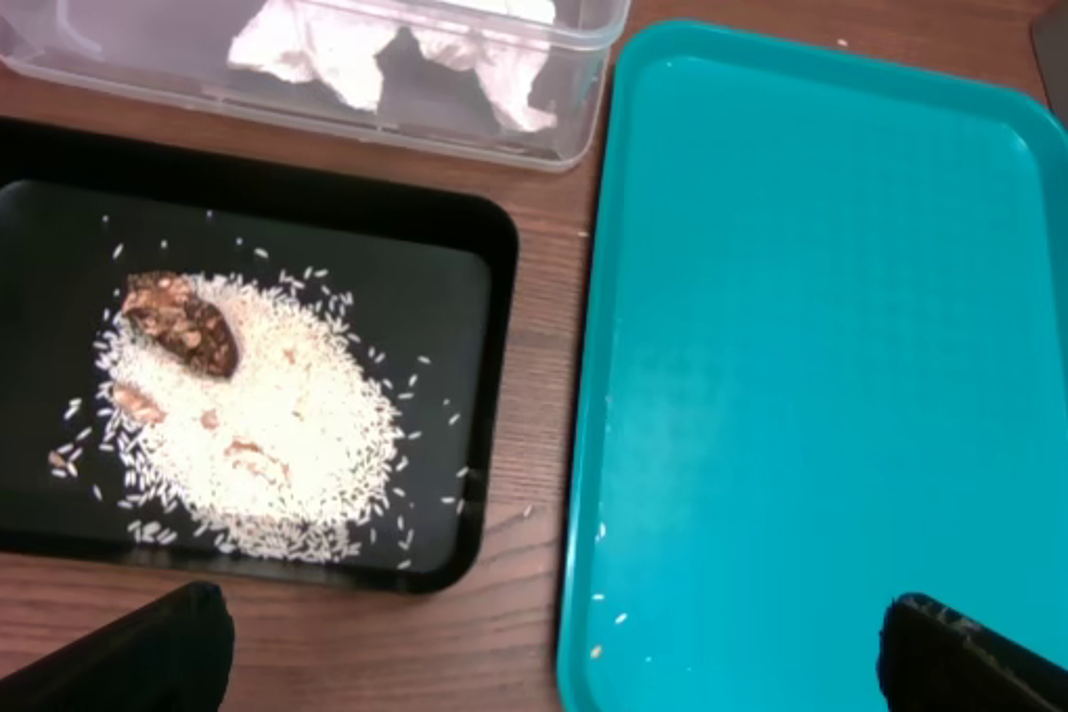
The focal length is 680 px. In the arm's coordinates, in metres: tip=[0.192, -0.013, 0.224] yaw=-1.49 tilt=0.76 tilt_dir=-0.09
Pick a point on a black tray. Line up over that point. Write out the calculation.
Black tray: at (19, 197)
Going straight down, the gripper lands at: (472, 594)
Gap right in the image ≈ -0.229 m
Gap up in the image ≈ 0.182 m
Image right, in the arm's axes = (cos(yaw), sin(yaw)) = (cos(-1.49), sin(-1.49)) = (0.081, -0.997)
Image up, in the arm's axes = (-sin(yaw), cos(yaw)) = (0.997, 0.081)
Move = gap right × image right + gap up × image up = -0.229 × (0.081, -0.997) + 0.182 × (0.997, 0.081) = (0.163, 0.243) m
New position = tip + move = (0.192, -0.013) + (0.163, 0.243) = (0.355, 0.230) m
Distance to move = √(0.163² + 0.243²) = 0.293 m
Already lined up (within 0.02 m)? 0.293 ≥ 0.02, so no
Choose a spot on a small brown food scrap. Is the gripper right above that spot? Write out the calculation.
Small brown food scrap: at (168, 313)
Going straight down, the gripper lands at: (472, 594)
Gap right in the image ≈ -0.143 m
Gap up in the image ≈ 0.120 m
Image right, in the arm's axes = (cos(yaw), sin(yaw)) = (cos(-1.49), sin(-1.49)) = (0.081, -0.997)
Image up, in the arm's axes = (-sin(yaw), cos(yaw)) = (0.997, 0.081)
Move = gap right × image right + gap up × image up = -0.143 × (0.081, -0.997) + 0.120 × (0.997, 0.081) = (0.108, 0.152) m
New position = tip + move = (0.192, -0.013) + (0.108, 0.152) = (0.300, 0.139) m
Distance to move = √(0.108² + 0.152²) = 0.186 m
Lined up (within 0.02 m)? 0.186 ≥ 0.02, so no
